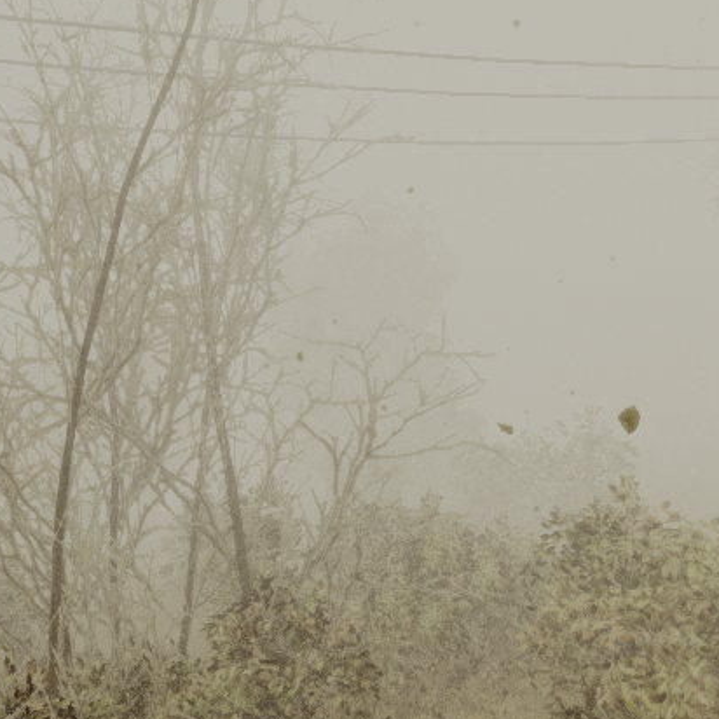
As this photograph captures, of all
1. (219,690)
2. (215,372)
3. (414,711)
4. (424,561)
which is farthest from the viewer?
(424,561)

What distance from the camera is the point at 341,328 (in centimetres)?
3266

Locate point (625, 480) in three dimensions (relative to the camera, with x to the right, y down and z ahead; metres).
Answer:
(3.25, 1.49, 7.30)

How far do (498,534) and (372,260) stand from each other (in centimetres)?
2352

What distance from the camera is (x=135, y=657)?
6.75 meters

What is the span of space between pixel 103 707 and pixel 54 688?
65cm

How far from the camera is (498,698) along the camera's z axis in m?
8.91

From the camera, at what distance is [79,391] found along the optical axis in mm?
4785

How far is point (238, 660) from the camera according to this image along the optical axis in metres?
7.15

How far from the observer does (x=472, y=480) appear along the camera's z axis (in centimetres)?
2188

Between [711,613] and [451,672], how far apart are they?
172 inches

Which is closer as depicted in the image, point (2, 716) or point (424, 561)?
point (2, 716)

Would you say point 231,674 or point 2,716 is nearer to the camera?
point 2,716

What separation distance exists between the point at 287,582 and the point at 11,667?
351 centimetres

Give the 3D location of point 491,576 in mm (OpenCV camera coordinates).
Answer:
(2099, 3540, 9518)

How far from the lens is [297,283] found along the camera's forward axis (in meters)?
32.7

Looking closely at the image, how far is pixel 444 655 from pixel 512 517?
14976 mm

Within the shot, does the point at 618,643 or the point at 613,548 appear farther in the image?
the point at 618,643

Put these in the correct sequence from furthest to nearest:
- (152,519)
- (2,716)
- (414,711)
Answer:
(152,519)
(414,711)
(2,716)

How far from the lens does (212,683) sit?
21.7ft

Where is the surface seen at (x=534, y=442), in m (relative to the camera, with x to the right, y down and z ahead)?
(5.78, 2.75, 19.49)

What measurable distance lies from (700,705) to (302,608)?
4171 mm
